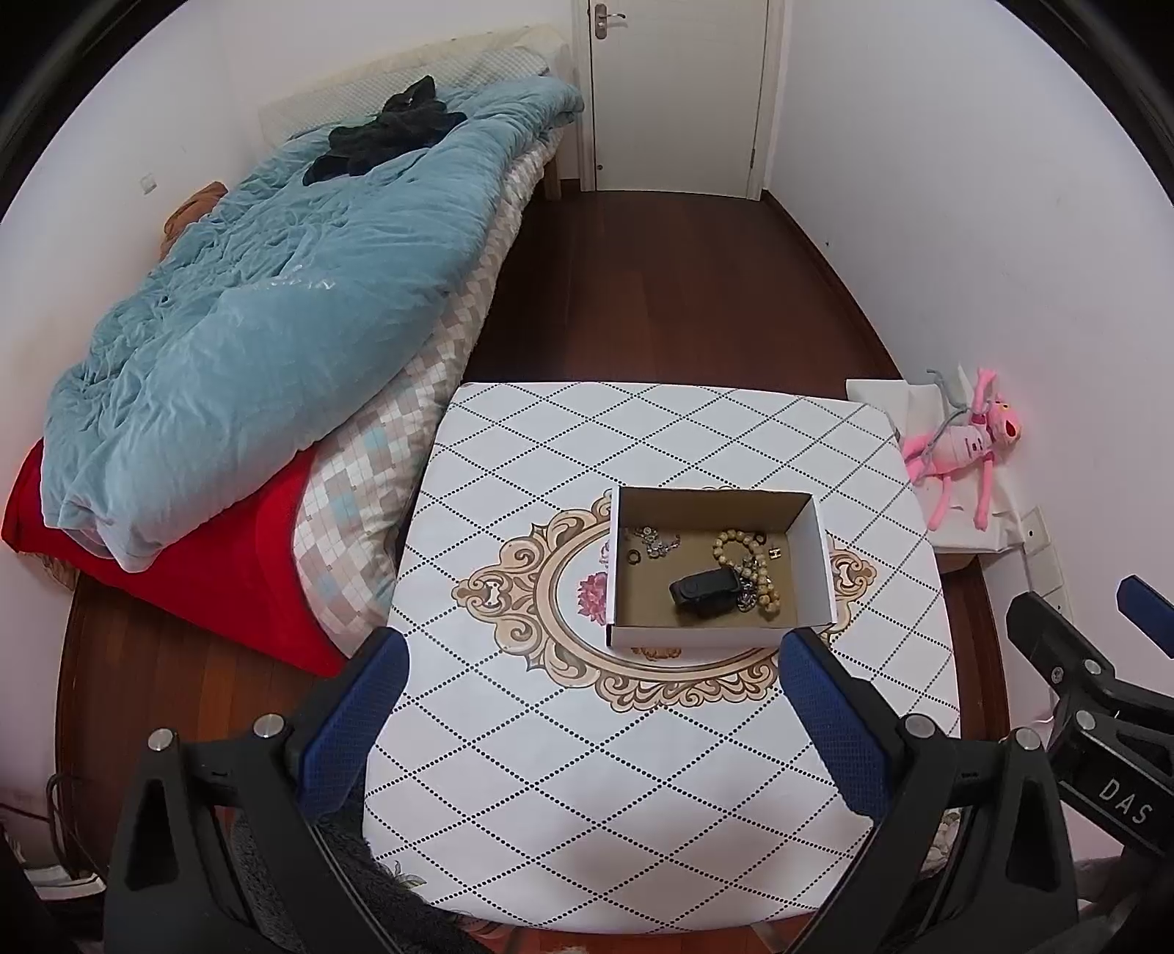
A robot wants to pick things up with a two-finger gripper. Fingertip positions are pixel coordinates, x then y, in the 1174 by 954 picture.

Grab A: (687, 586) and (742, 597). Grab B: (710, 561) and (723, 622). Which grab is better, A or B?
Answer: B

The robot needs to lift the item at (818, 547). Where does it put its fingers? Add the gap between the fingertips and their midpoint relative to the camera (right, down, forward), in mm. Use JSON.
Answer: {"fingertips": [[713, 564], [715, 619]], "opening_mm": 49, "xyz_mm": [105, 78, 363]}

